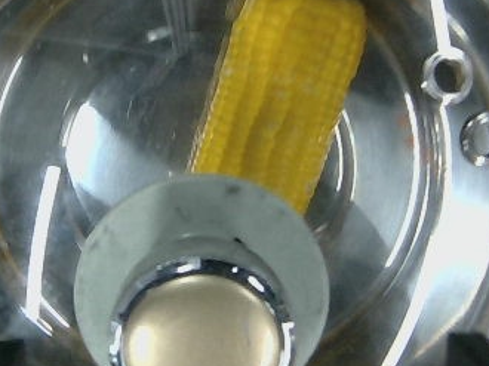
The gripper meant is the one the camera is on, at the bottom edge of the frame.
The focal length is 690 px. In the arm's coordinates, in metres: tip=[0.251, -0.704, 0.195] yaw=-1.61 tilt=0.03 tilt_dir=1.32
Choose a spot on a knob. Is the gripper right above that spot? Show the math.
Knob: at (200, 347)
Spot straight below the gripper: (231, 348)
Gap right in the image ≈ -0.007 m
Gap up in the image ≈ 0.001 m
Image right, in the arm's axes = (cos(yaw), sin(yaw)) = (cos(-1.61), sin(-1.61)) = (-0.039, -0.999)
Image up, in the arm's axes = (-sin(yaw), cos(yaw)) = (0.999, -0.039)
Move = gap right * image right + gap up * image up = -0.007 * (-0.039, -0.999) + 0.001 * (0.999, -0.039) = (0.001, 0.007) m
Goal = tip + move = (0.251, -0.704) + (0.001, 0.007) = (0.252, -0.697) m
Distance to move = sqrt(0.001^2 + 0.007^2) = 0.007 m
Lined up (within 0.02 m)? 0.007 < 0.02, so yes
